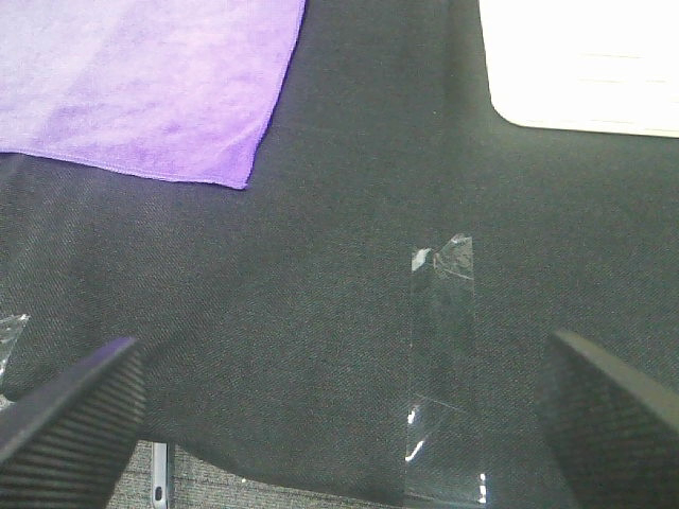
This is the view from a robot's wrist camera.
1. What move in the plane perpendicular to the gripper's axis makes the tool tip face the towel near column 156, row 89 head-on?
left: 153 mm, up: 25 mm
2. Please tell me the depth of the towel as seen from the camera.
469 mm
